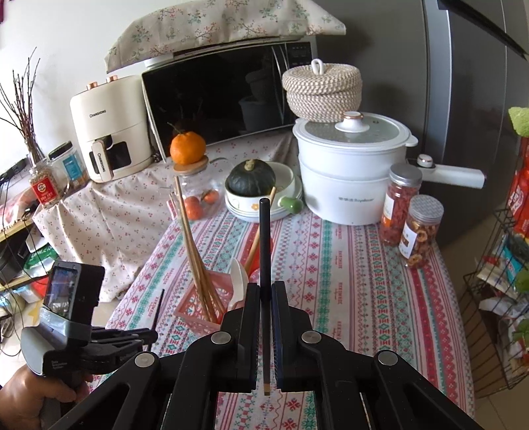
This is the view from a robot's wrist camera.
true width of the dark green squash (inches): 4
distance from camera to the pink basket (inches): 11
distance from the dark green squash at column 252, row 178 to the pink basket at column 190, row 308 (inches): 12
the microwave depth value (inches): 22
the white pot at column 375, row 142 ↔ the microwave at column 224, row 91 distance (inches): 16
the dark green squash distance from viewpoint (inches): 20
